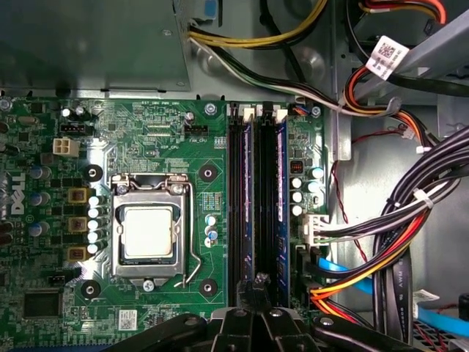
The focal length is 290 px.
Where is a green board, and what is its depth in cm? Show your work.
Position in the image: (139, 137)
Edge pixels: (12, 224), (225, 224)
Size in pixels = 225 - 12 = 213 px
Real size ~ 13.7 cm
Depth = focal length * real size / size in pixels = 290 * 13.7 / 213 = 18.7 cm
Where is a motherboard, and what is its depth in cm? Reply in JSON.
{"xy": [142, 205], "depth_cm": 18.6}
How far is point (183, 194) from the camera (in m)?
0.19
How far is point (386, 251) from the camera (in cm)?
15.0
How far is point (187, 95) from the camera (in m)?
0.20
